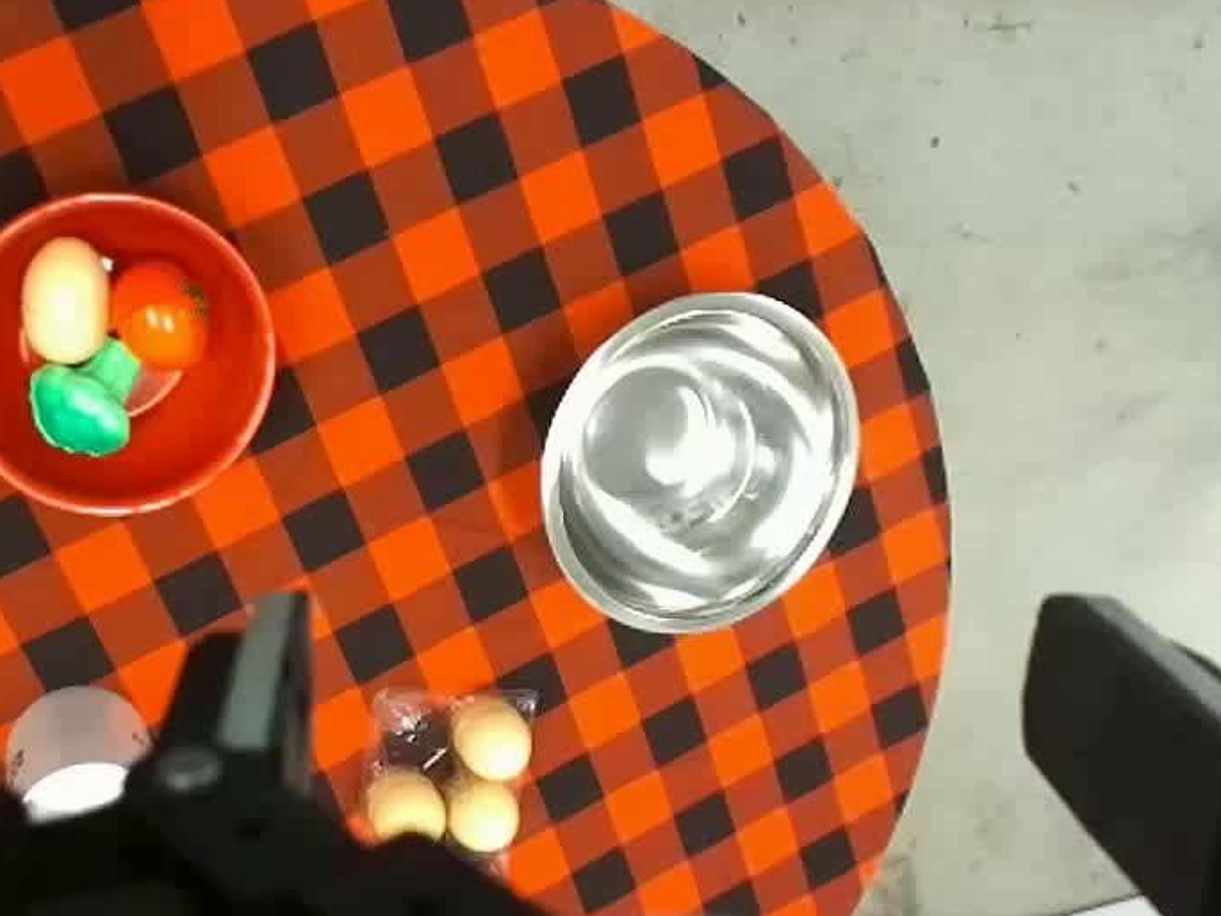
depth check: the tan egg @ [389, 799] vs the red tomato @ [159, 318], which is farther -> tan egg
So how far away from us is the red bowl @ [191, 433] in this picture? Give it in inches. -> 27.8
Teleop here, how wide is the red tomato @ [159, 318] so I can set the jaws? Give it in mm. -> 48
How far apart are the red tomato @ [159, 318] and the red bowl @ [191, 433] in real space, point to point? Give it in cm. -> 7.4
